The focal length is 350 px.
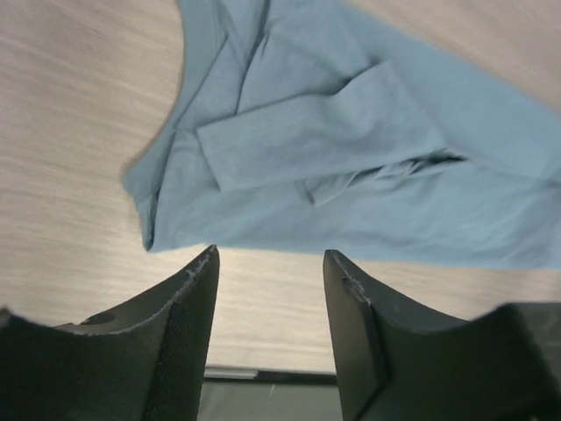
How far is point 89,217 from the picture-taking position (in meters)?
0.270

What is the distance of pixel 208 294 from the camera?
0.121 metres

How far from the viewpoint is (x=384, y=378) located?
6.9 centimetres

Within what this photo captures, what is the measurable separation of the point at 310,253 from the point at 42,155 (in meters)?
0.244

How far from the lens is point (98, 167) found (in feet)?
0.862

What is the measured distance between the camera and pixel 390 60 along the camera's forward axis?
12.89 inches

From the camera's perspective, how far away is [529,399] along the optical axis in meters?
0.035

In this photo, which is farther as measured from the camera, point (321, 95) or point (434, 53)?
point (434, 53)

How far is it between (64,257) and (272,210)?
176 millimetres

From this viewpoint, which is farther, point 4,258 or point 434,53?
point 434,53

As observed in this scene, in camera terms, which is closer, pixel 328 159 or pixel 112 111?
pixel 112 111

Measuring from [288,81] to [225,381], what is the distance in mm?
302

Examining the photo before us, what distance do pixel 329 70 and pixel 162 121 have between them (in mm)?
152

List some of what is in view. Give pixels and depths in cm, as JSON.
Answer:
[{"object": "slate blue-grey t-shirt", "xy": [351, 158], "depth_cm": 33.9}]

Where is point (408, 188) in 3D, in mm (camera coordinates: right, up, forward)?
(139, 26, 374)

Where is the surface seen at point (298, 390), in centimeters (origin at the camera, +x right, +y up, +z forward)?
(2.0, -20.6, 39.5)

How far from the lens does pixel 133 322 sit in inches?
2.79

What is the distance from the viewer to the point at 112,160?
0.869ft
